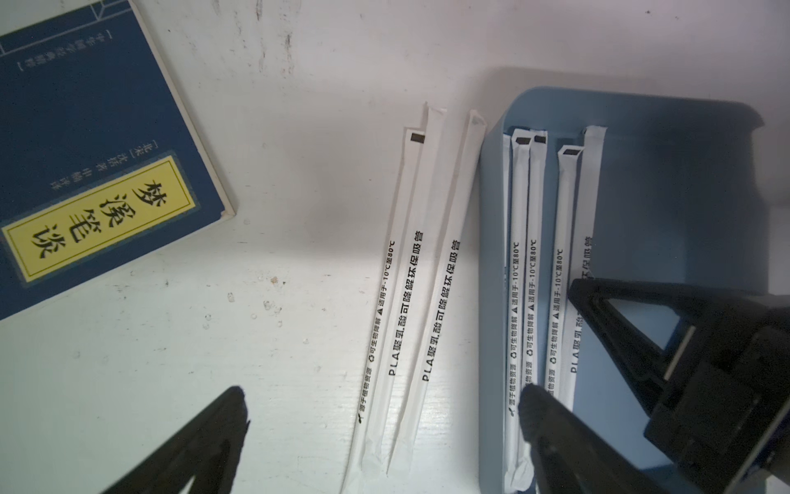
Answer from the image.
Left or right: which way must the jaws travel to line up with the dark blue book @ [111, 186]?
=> Left.
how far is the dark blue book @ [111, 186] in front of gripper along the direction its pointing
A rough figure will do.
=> 9 centimeters.
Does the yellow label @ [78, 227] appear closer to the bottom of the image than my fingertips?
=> No.
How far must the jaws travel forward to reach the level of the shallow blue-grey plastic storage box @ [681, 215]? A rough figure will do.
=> 14 centimeters.
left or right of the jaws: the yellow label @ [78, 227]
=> Left.
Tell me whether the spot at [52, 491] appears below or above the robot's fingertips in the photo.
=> Below.
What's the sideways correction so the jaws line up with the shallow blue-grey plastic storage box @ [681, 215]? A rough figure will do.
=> Right 23 centimeters.
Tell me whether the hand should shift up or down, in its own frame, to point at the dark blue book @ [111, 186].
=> Up.
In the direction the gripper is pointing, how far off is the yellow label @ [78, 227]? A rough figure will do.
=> 8 centimeters.
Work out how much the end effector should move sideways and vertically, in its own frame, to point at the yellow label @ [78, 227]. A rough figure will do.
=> Left 17 centimeters and up 3 centimeters.
